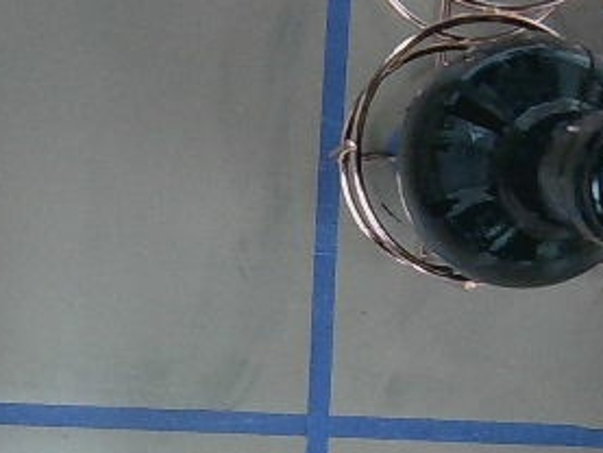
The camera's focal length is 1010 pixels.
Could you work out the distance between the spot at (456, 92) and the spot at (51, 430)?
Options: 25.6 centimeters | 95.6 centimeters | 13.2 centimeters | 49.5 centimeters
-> 25.6 centimeters
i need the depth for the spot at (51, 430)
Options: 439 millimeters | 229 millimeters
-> 439 millimeters
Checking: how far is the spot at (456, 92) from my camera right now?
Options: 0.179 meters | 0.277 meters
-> 0.277 meters
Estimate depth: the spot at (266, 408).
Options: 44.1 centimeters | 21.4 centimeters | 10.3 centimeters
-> 44.1 centimeters
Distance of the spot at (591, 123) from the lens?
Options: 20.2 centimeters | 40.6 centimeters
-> 20.2 centimeters
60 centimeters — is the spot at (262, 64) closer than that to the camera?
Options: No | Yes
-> Yes
